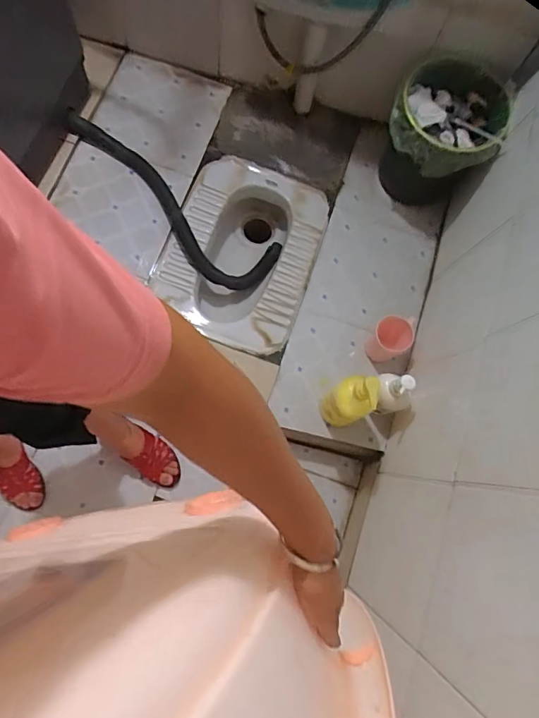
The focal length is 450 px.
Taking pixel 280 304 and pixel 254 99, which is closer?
pixel 280 304

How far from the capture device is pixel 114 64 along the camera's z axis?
119.0 cm

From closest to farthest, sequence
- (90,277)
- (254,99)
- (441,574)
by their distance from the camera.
(90,277) < (441,574) < (254,99)

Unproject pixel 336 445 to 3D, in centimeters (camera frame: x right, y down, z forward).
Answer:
(15.7, 20.4, 106.6)

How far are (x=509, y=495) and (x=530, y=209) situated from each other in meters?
0.73

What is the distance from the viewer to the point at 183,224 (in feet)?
3.67

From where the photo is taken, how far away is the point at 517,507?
564 millimetres

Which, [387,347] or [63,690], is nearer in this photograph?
[63,690]

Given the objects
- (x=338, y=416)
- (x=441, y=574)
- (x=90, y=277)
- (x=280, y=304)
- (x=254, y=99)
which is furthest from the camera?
(x=254, y=99)

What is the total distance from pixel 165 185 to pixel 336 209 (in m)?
0.44

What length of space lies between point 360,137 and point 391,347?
613 millimetres

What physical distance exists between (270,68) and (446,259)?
64.8cm

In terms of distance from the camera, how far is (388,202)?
45.97 inches

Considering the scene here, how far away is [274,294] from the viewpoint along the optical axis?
111.2cm

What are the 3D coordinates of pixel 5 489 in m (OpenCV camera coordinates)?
(-0.601, 0.298, 1.028)

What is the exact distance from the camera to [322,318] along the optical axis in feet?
3.60

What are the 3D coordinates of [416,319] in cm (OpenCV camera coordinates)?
(35.4, -9.6, 108.8)

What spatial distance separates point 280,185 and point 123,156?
41.0 centimetres

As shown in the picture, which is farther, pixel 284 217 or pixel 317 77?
pixel 284 217

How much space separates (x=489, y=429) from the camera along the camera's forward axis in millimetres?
736

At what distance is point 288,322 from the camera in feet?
3.57

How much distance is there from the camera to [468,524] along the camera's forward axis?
656 millimetres

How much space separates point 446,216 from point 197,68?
2.573 feet
